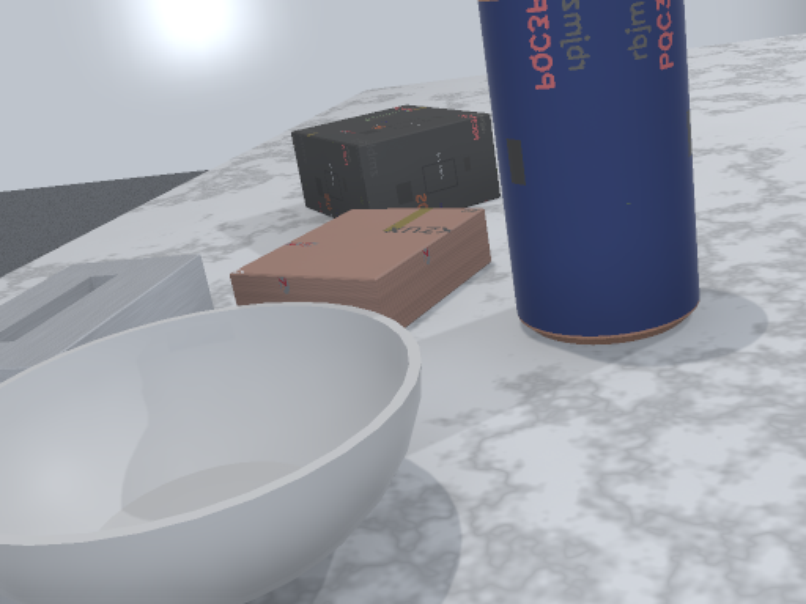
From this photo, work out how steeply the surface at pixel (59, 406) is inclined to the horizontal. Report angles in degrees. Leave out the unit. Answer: 69
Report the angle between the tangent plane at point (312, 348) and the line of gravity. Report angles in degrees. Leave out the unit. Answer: 21
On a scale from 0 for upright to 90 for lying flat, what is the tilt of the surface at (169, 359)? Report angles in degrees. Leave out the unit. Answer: 20
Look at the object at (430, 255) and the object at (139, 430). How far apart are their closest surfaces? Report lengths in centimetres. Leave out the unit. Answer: 6.7
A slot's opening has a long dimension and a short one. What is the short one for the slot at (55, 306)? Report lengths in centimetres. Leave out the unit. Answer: 1.2
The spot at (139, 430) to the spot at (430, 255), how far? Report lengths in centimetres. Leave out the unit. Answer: 14.6
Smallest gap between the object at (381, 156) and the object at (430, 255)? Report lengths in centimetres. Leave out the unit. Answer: 4.2
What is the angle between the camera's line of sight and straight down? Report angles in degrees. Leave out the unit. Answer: 70
